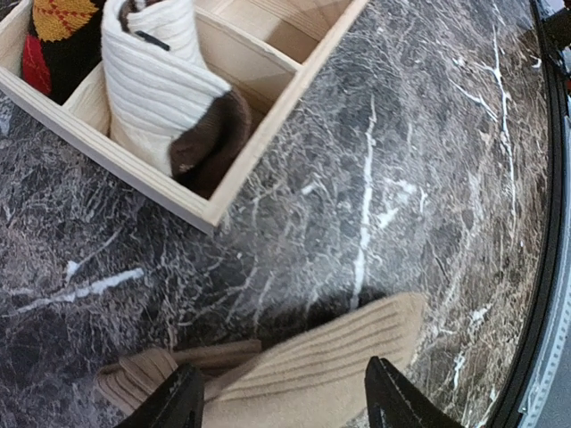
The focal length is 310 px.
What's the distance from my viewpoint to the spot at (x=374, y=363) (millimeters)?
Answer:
The spot at (x=374, y=363) sits about 83 mm away.
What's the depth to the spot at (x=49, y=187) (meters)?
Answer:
Looks like 0.139 m.
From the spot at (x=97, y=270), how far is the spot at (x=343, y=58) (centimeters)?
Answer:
About 20.9 cm, straight-line.
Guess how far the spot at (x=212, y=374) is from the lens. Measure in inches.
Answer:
5.8 in, roughly.
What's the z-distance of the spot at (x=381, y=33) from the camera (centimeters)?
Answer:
21.2 cm from the camera.
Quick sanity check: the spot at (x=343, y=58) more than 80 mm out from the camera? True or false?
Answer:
true
